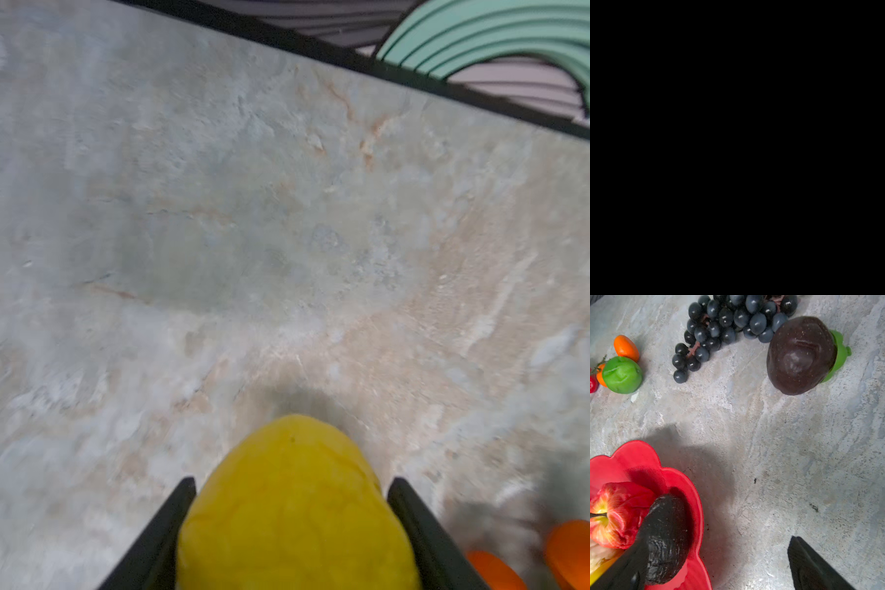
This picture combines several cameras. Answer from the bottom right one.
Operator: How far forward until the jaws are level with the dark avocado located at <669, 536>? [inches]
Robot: 1.9 inches
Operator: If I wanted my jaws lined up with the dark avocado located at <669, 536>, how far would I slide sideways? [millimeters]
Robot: 43 millimeters to the left
